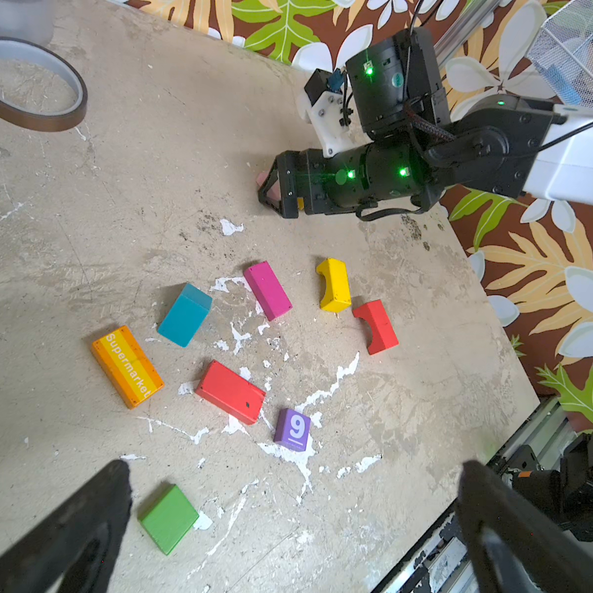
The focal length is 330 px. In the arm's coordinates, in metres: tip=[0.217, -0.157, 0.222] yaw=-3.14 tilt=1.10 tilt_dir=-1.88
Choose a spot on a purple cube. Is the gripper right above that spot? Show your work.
Purple cube: pixel (291, 437)
Spot straight below the gripper: (141, 502)
Error right in the image ≈ 0.123 m
Error up in the image ≈ 0.050 m
Image right, in the arm's axes = (cos(yaw), sin(yaw)) = (cos(-3.14), sin(-3.14)) = (-1.000, -0.002)
Image up, in the arm's axes = (-sin(yaw), cos(yaw)) = (0.002, -1.000)
Move = error right × image right + error up × image up = 0.123 × (-1.000, -0.002) + 0.050 × (0.002, -1.000) = (-0.123, -0.050) m
Goal = tip + move = (0.217, -0.157) + (-0.123, -0.050) = (0.094, -0.207) m
Length of the move = √((-0.123)² + (-0.050)²) = 0.133 m
Lined up (within 0.02 m)? 0.133 ≥ 0.02, so no
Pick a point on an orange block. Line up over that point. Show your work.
Orange block: pixel (116, 351)
Spot straight below the gripper: (141, 502)
Error right in the image ≈ -0.043 m
Error up in the image ≈ 0.096 m
Image right, in the arm's axes = (cos(yaw), sin(yaw)) = (cos(-3.14), sin(-3.14)) = (-1.000, -0.002)
Image up, in the arm's axes = (-sin(yaw), cos(yaw)) = (0.002, -1.000)
Move = error right × image right + error up × image up = -0.043 × (-1.000, -0.002) + 0.096 × (0.002, -1.000) = (0.043, -0.096) m
Goal = tip + move = (0.217, -0.157) + (0.043, -0.096) = (0.260, -0.253) m
Length of the move = √(0.043² + (-0.096)²) = 0.105 m
Lined up before moving (within 0.02 m)? 0.105 ≥ 0.02, so no
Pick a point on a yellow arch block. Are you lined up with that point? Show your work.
Yellow arch block: pixel (337, 299)
Spot straight below the gripper: (141, 502)
Error right in the image ≈ 0.175 m
Error up in the image ≈ 0.198 m
Image right, in the arm's axes = (cos(yaw), sin(yaw)) = (cos(-3.14), sin(-3.14)) = (-1.000, -0.002)
Image up, in the arm's axes = (-sin(yaw), cos(yaw)) = (0.002, -1.000)
Move = error right × image right + error up × image up = 0.175 × (-1.000, -0.002) + 0.198 × (0.002, -1.000) = (-0.175, -0.198) m
Goal = tip + move = (0.217, -0.157) + (-0.175, -0.198) = (0.042, -0.355) m
Length of the move = √((-0.175)² + (-0.198)²) = 0.264 m
Lined up (within 0.02 m)? 0.264 ≥ 0.02, so no
